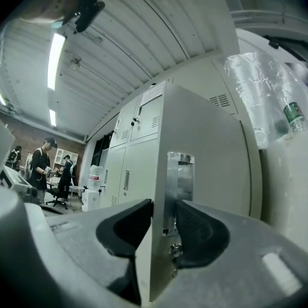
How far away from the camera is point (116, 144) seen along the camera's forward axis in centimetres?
69.2

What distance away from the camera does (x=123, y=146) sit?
0.604m

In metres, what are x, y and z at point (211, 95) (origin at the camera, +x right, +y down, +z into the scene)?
(0.230, -0.244, 0.290)

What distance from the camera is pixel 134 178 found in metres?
0.443

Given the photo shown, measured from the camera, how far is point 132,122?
0.543 meters

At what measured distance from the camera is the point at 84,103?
2.112 metres

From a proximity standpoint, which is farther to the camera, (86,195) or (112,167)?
(86,195)

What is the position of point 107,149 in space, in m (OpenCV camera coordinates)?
(-1.556, -0.148, 2.901)

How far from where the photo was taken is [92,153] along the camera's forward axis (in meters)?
3.687

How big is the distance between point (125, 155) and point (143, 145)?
15.4 centimetres

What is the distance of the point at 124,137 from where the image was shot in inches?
24.97

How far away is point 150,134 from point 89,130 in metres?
4.412

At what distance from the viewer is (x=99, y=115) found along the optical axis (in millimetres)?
2656

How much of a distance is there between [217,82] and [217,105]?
142 millimetres

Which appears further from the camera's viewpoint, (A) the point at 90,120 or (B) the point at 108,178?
(A) the point at 90,120

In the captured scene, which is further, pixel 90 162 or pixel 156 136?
pixel 90 162

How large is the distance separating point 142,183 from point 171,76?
0.695 m
